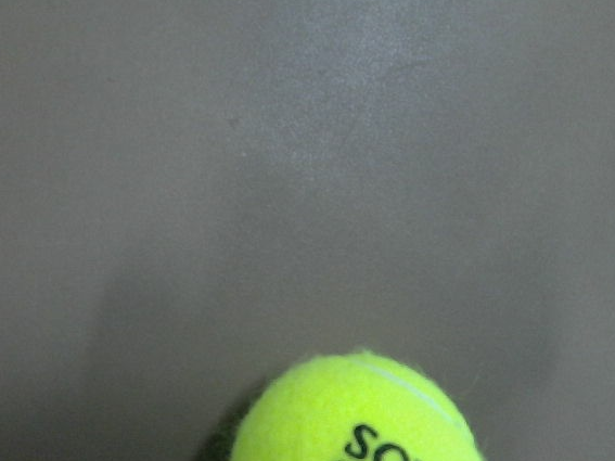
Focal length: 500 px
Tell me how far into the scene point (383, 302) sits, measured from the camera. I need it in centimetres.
about 17.3 centimetres
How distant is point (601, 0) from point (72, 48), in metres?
about 0.192 metres
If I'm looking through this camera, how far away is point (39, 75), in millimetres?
about 156 millimetres
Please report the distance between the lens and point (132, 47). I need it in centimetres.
about 16.1 centimetres
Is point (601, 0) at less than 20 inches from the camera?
yes
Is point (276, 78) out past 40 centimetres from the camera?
no
